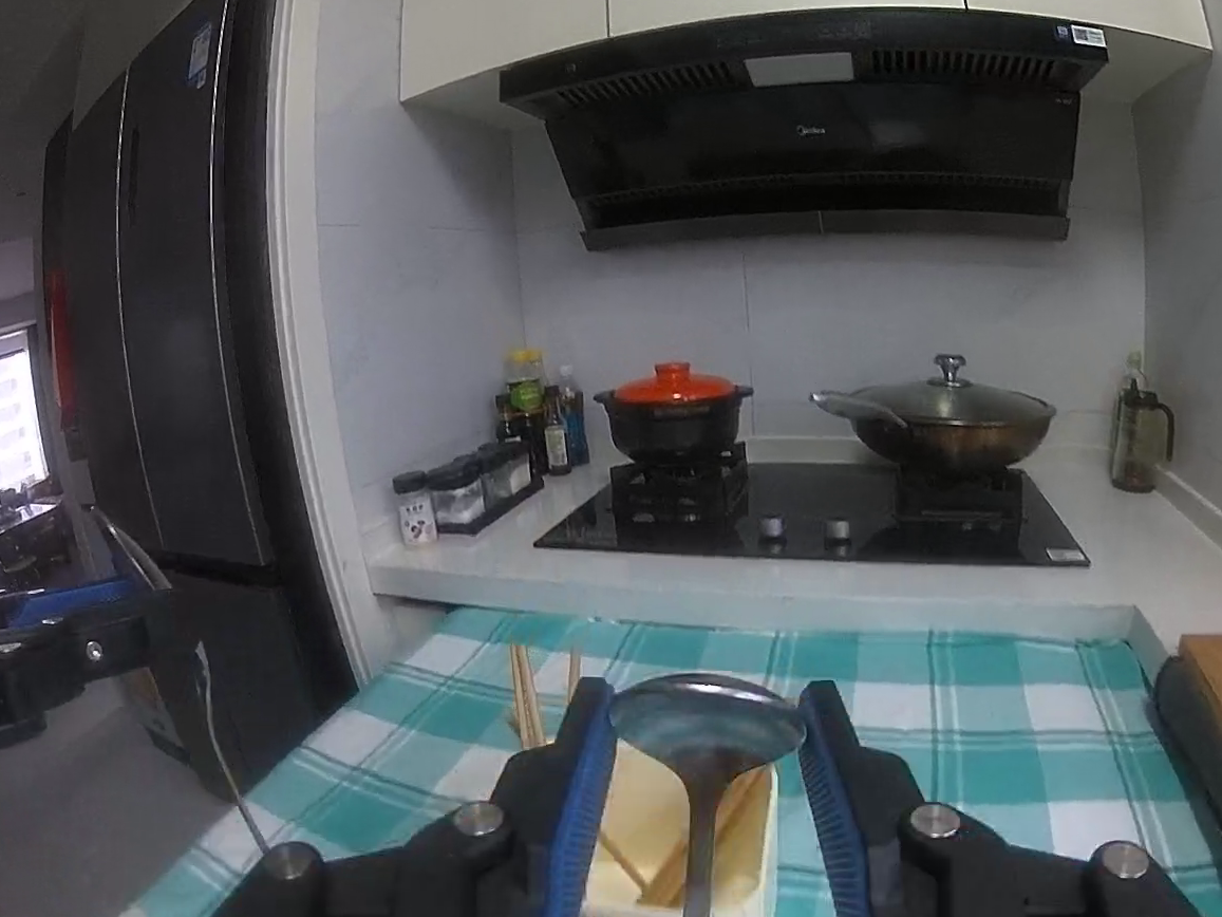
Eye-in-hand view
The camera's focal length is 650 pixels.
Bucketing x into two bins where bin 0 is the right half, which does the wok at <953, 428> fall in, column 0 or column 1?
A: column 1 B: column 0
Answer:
B
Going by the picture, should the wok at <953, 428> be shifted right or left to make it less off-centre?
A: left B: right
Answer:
A
